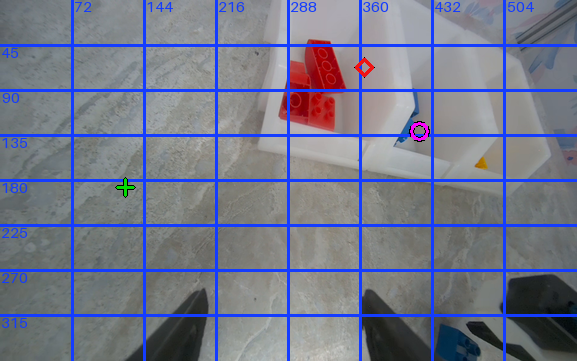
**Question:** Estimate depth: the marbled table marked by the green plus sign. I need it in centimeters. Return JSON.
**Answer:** {"result_cm": 16.5}

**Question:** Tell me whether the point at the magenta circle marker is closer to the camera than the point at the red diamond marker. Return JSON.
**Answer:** {"result": false}

